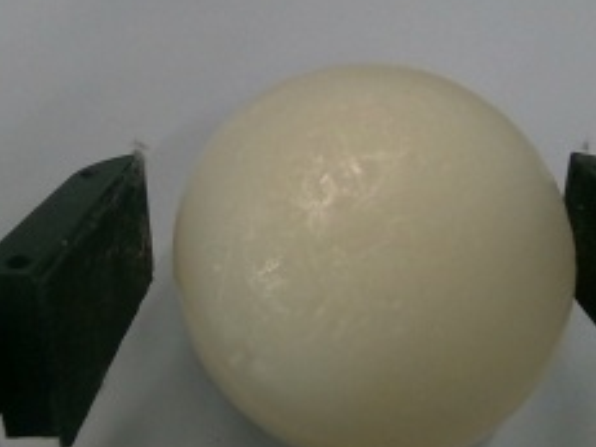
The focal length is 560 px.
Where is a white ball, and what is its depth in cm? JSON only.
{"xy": [375, 244], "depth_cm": 8.4}
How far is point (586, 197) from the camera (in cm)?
8.8
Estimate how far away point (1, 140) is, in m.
0.128
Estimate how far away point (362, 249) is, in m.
0.084
